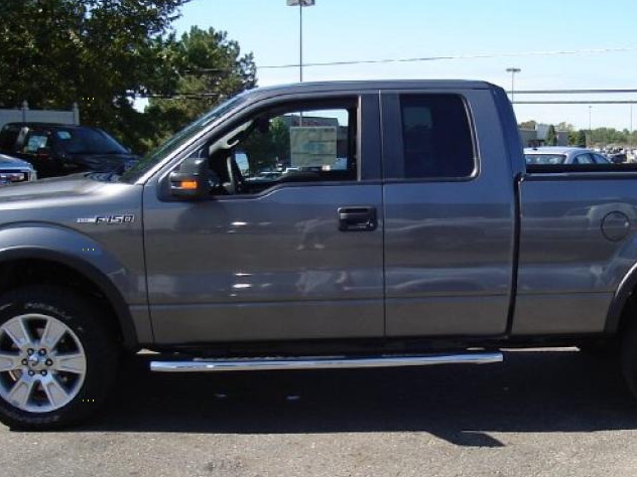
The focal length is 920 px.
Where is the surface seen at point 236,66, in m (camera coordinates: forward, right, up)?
(67.81, -5.88, 12.42)

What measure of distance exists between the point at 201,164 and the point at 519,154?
6.12ft

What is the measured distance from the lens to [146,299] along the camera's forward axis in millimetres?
5343

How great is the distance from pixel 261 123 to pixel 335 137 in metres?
0.44

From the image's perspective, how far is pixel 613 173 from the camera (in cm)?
535

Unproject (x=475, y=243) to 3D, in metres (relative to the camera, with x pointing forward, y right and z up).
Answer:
(5.25, 0.91, -0.03)

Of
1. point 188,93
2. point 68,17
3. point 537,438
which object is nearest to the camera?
point 537,438

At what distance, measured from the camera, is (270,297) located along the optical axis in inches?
209

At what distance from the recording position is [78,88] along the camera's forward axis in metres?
26.6

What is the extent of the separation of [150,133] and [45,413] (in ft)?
106

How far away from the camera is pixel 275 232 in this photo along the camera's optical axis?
527 cm

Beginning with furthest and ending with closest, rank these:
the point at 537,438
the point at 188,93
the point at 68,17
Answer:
the point at 188,93, the point at 68,17, the point at 537,438

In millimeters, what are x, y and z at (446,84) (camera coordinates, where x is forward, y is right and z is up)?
(5522, 769, 932)

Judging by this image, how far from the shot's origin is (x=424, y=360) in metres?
5.24

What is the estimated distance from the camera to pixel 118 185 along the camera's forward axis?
214 inches

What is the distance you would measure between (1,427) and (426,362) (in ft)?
8.54

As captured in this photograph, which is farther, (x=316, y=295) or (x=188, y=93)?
(x=188, y=93)

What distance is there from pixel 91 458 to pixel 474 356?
2.21m

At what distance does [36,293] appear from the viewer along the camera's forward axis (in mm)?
5471

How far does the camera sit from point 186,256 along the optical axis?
17.4 ft

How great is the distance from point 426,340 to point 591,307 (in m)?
1.00

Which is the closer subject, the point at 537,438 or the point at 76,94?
the point at 537,438

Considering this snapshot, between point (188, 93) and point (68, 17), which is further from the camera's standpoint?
point (188, 93)
